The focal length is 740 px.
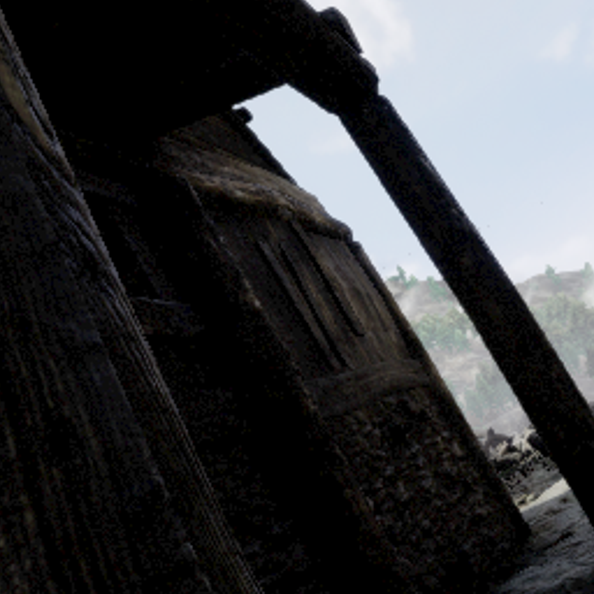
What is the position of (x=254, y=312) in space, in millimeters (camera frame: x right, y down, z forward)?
(-289, 123, 6441)

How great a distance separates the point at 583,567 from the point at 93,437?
684cm

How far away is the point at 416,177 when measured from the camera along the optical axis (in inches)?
223

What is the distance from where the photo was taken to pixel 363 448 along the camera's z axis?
295 inches

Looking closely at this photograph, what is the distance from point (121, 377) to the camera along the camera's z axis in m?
1.14

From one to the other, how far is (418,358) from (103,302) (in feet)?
31.9

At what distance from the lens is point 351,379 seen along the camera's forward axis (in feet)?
26.7

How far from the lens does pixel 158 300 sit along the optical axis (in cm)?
579

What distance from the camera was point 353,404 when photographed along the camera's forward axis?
307 inches

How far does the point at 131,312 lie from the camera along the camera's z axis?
1.31 meters

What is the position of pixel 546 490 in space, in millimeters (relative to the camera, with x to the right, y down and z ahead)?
(4922, 3822, 13971)

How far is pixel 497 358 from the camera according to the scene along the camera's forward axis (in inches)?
210

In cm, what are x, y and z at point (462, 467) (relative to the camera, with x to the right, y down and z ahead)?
(225, 227, 970)

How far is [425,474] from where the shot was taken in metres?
8.59
